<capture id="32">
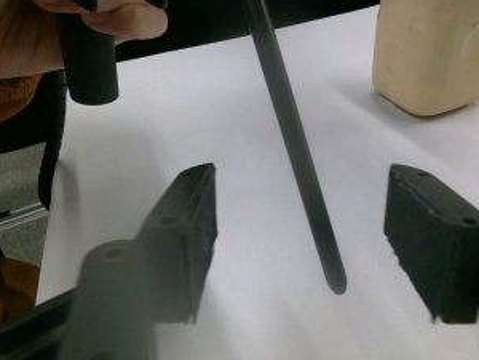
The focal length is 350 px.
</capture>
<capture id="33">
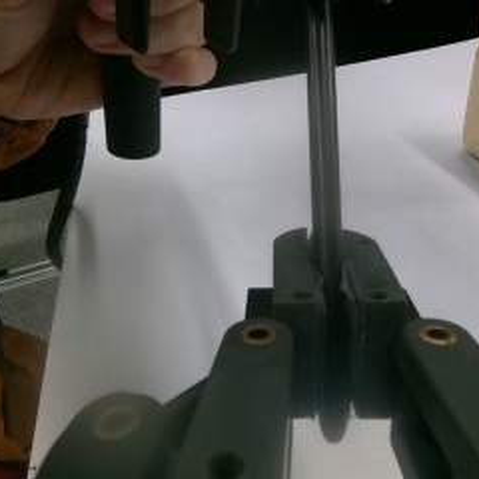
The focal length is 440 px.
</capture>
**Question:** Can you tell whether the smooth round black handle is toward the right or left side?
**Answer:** left

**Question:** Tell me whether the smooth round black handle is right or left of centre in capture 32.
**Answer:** left

